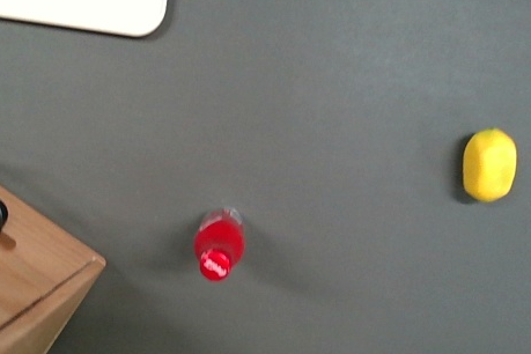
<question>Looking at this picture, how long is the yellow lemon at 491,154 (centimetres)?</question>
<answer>8.2 cm</answer>
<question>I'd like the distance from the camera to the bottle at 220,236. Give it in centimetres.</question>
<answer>42.8 cm</answer>
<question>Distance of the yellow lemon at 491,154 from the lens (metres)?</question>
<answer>0.489 m</answer>
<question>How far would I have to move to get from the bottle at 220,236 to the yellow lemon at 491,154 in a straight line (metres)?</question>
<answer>0.320 m</answer>
